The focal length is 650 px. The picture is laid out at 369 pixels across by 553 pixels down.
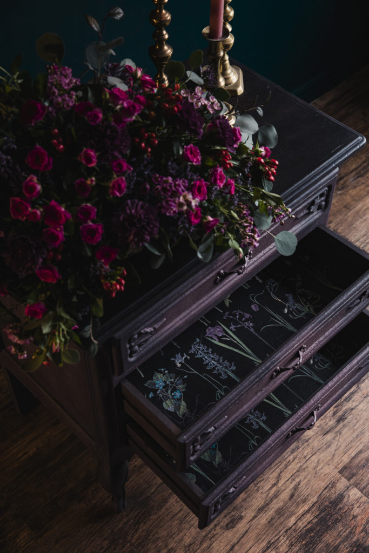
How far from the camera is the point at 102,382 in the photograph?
3.80 feet

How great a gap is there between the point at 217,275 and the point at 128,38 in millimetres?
819

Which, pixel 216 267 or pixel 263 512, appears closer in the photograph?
pixel 216 267

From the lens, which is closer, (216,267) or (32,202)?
(32,202)

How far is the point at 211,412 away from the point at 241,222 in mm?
336

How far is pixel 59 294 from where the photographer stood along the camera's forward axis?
0.98 metres

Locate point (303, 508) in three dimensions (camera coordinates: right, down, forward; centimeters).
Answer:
(29, 56, 159)

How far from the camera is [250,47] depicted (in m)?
2.10

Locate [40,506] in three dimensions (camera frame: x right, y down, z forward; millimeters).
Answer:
(-347, 555, 1576)

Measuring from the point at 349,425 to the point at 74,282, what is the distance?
1.03m

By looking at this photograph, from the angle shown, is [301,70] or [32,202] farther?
[301,70]

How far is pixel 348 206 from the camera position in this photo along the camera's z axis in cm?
221

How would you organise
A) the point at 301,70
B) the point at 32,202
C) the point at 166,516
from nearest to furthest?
the point at 32,202, the point at 166,516, the point at 301,70

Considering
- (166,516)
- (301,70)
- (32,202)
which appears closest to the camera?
(32,202)

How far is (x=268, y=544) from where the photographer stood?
1.53 m

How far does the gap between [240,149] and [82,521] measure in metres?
0.97

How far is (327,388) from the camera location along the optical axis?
1350 millimetres

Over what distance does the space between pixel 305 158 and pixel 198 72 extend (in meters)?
0.31

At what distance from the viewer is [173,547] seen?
1.52 metres

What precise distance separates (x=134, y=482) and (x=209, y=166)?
0.91 m

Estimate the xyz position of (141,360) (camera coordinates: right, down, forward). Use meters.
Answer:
(-0.08, 0.15, 1.18)

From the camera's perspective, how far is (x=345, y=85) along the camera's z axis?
2.55 m

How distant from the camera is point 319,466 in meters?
1.65
